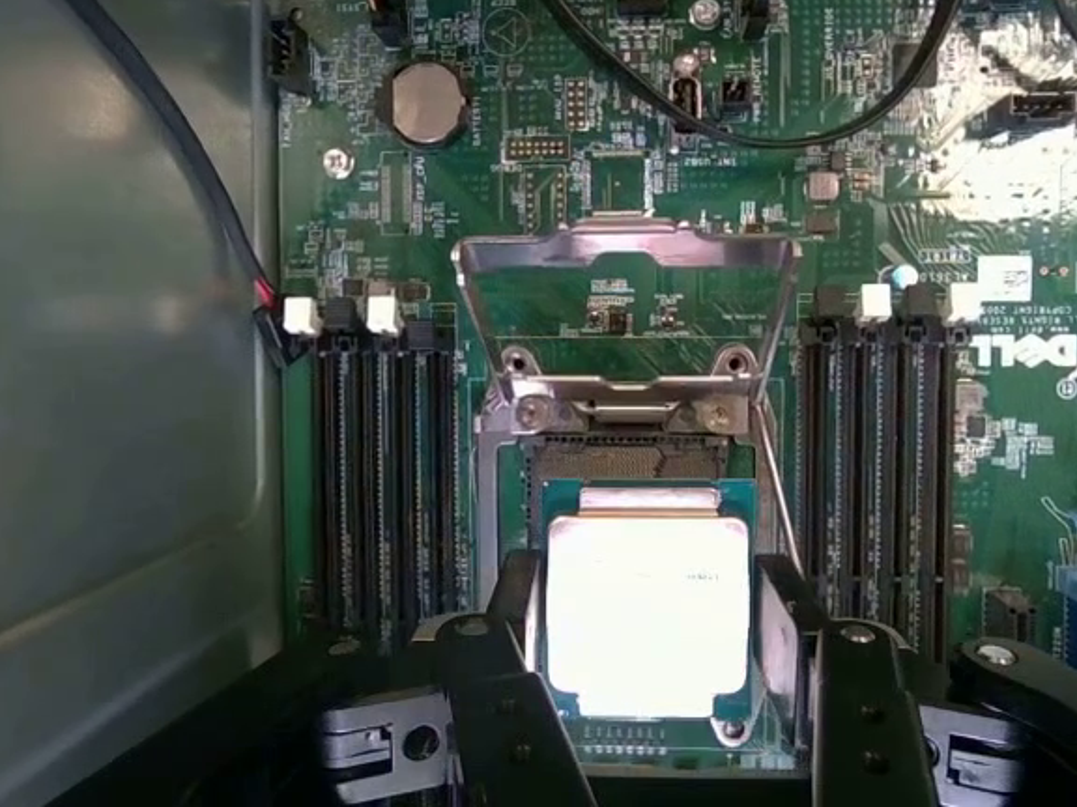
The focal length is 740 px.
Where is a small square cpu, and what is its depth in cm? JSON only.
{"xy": [647, 559], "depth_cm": 14.3}
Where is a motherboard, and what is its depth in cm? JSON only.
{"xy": [975, 385], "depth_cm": 18.3}
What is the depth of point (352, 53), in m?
0.190
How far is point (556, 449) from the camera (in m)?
0.185
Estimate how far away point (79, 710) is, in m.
0.129
